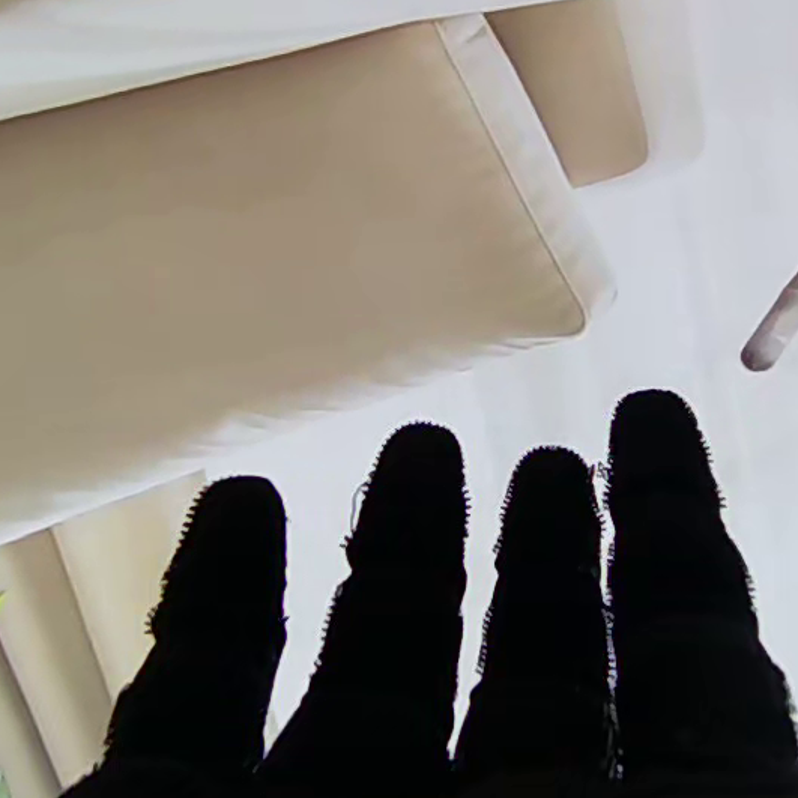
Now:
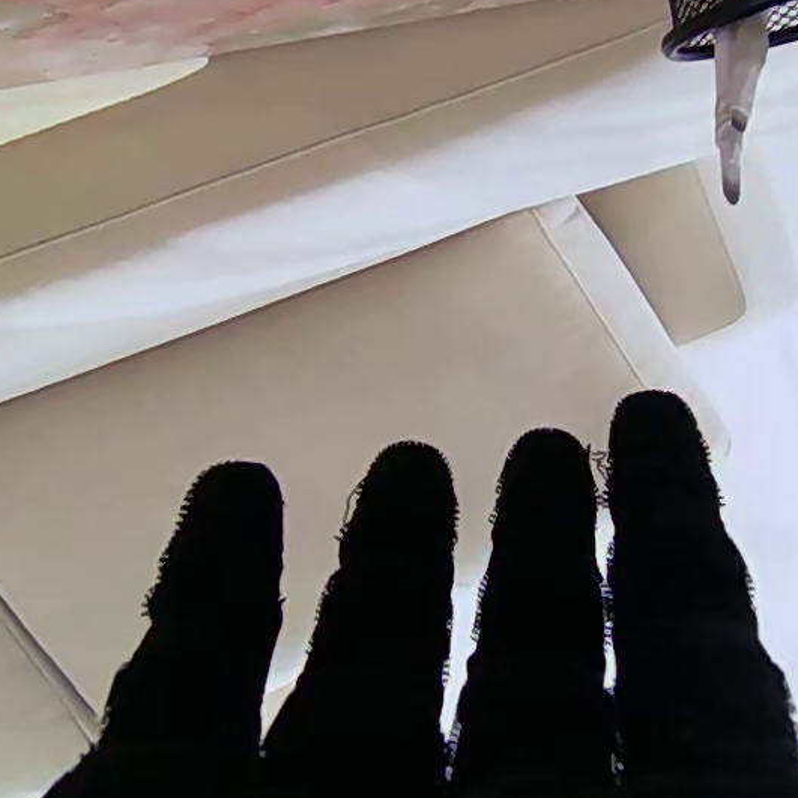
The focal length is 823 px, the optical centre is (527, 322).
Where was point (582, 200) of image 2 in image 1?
[489, 18]
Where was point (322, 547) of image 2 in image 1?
[181, 358]
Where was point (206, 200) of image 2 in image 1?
out of view
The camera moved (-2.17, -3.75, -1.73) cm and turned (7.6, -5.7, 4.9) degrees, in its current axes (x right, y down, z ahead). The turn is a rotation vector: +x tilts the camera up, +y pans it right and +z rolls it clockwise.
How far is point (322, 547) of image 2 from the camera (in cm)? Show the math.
Match in image 1: (181, 358)
Lens distortion: small
Without the rotation = (181, 358) rotated by (-7.6, 5.7, -4.9) degrees = (278, 491)
Disparity in y = 491 - 547 = -56 px
Pixels from centre = 491 - 322 = 169 px
Depth = (focal length · move down - pixels from centre · move ahead) / disparity = (823 · (-3.75) - 169 · (-1.73)) / (-56) = (-3086.25 - (-292.37)) / (-56) = -2793.88 / (-56) = 49.9 cm
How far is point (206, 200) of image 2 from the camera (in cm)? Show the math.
Match in image 1: out of view, so can't triangulate
Estimated depth ≈ 48.6 cm
